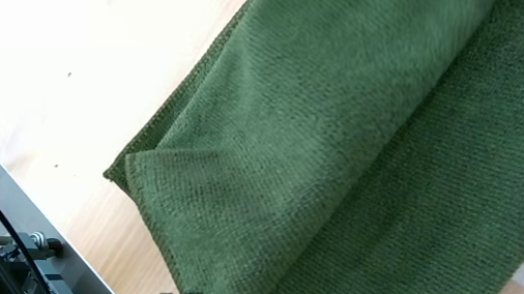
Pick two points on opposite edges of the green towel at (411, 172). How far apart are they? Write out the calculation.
Real size ≈ 17.6 cm
Edges: (231, 22), (519, 262)
Size in the image = √((519 - 231)² + (262 - 22)²) = 375 px
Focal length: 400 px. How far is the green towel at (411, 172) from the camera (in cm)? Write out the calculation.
Distance = focal length · real size / size in the image = 400 · 17.6 / 375 = 18.8 cm
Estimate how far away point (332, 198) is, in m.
0.177
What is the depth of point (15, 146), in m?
0.306
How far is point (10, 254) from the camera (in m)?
0.965
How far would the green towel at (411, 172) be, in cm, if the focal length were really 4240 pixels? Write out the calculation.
Distance = focal length · real size / size in the image = 4240 · 17.6 / 375 = 199.0 cm
